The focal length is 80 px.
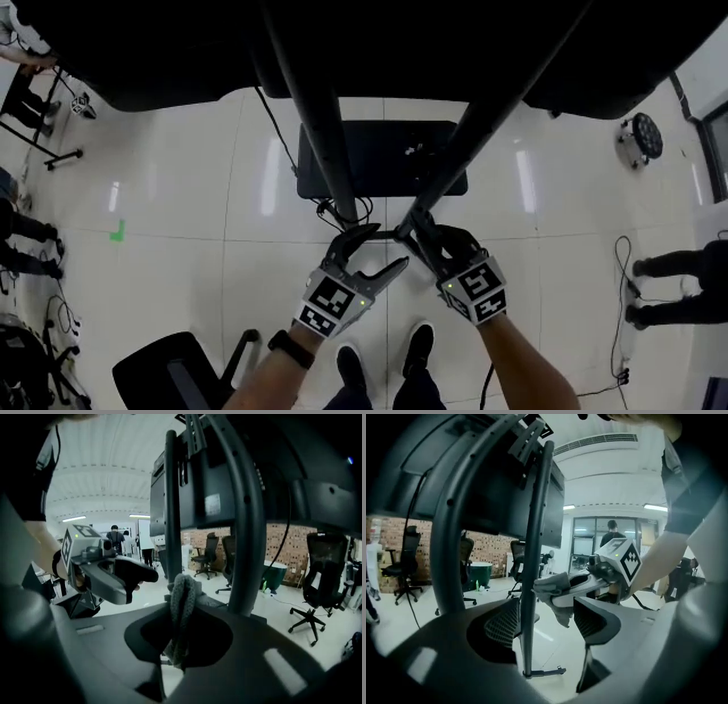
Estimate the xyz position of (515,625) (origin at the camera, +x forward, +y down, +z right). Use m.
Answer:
(0.074, 0.074, -0.034)

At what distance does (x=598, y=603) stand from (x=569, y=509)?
403.8 cm

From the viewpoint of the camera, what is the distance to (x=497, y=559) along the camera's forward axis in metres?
2.43

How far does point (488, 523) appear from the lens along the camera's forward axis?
207mm

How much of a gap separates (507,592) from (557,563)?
8.258ft

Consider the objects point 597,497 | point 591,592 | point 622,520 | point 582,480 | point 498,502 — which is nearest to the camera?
point 591,592

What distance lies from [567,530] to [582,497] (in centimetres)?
145.4

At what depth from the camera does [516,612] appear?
0.260ft

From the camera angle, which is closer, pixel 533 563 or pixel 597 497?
pixel 533 563

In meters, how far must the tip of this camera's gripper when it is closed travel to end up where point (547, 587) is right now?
0.03

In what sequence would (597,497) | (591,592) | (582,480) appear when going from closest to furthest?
(591,592) → (582,480) → (597,497)

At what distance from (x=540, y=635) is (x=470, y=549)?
1408 mm

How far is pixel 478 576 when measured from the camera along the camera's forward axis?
1.56m

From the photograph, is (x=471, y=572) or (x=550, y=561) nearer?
(x=471, y=572)

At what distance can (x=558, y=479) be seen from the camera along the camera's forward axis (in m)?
0.39

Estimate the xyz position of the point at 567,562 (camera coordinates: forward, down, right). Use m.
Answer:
(3.580, 0.243, 0.855)

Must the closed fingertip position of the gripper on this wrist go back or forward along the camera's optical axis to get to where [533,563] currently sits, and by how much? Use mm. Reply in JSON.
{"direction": "forward", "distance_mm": 133}

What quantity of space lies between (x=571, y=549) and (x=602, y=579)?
3675 mm

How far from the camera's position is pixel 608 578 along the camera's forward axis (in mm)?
121

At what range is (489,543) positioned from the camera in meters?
2.17

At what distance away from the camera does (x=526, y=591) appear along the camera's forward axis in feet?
0.78

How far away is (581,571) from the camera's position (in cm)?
19.3

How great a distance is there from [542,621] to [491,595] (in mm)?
1116

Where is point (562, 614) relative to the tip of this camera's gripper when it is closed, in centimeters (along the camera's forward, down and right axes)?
(4.0, 6.2, 2.2)

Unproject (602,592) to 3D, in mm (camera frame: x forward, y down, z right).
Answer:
(133, 65, 101)

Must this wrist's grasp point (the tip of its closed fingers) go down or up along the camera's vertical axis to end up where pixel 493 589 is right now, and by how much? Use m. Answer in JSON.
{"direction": "down", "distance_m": 0.696}
